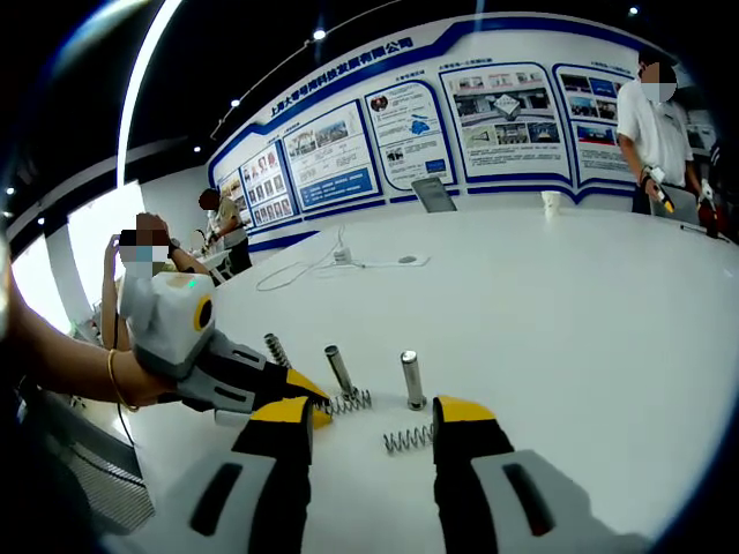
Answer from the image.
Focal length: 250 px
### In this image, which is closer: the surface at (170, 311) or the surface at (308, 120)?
The surface at (170, 311).

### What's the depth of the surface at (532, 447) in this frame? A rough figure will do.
12 centimetres.

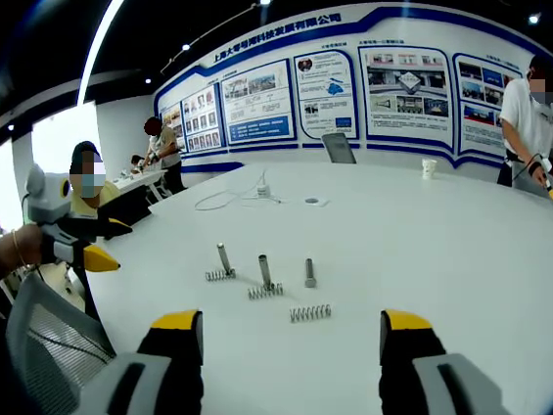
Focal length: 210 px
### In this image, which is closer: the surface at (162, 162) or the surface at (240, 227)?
The surface at (240, 227).

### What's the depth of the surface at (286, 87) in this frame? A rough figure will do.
221 centimetres.

